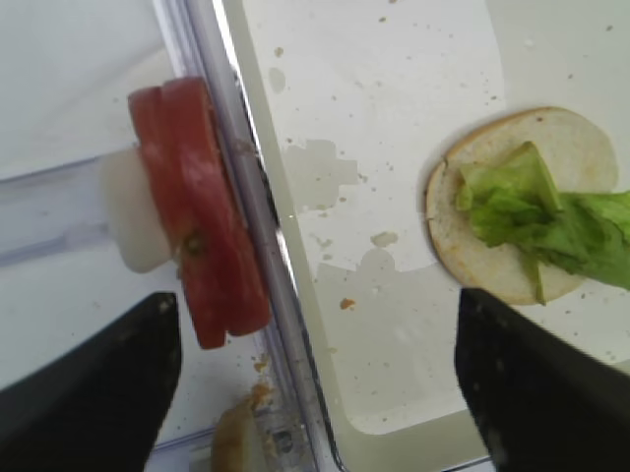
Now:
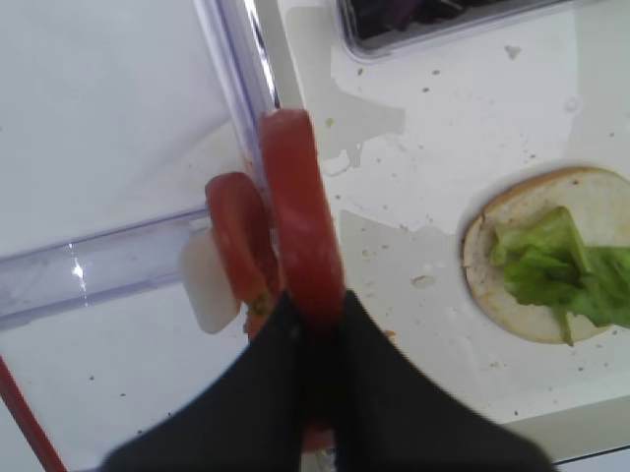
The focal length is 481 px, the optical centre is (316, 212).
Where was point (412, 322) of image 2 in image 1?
[373, 288]
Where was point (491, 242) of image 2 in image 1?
[456, 187]
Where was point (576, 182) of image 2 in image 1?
[540, 119]
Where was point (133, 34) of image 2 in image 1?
out of view
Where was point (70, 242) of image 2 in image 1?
out of view
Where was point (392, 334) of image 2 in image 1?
[351, 303]
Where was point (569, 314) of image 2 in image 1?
[540, 265]
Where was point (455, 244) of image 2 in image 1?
[416, 196]
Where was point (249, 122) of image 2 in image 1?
[186, 47]
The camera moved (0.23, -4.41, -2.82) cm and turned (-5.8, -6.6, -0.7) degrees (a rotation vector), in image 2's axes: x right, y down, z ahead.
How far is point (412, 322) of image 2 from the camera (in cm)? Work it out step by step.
In image 1: (373, 288)
Lens distortion: small
Without the rotation = (373, 288) rotated by (5.8, 6.6, 0.7) degrees = (429, 241)
Disparity in y = 241 − 322 = -81 px
Pixels from centre = 241 − 212 = 29 px
Depth = (focal length × move down − pixels from centre × move ahead) / disparity = (481 × (-4.41) − 29 × (-2.82)) / (-81) = (-2121.21 − (-81.78)) / (-81) = -2039.43 / (-81) = 25.2 cm
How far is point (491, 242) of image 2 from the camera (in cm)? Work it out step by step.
In image 1: (456, 187)
Lens distortion: small
Without the rotation = (456, 187) rotated by (5.8, 6.6, 0.7) degrees = (521, 138)
Disparity in y = 138 − 242 = -104 px
Pixels from centre = 138 − 212 = -74 px
Depth = (focal length × move down − pixels from centre × move ahead) / disparity = (481 × (-4.41) − (-74) × (-2.82)) / (-104) = (-2121.21 − 208.68) / (-104) = -2329.89 / (-104) = 22.4 cm
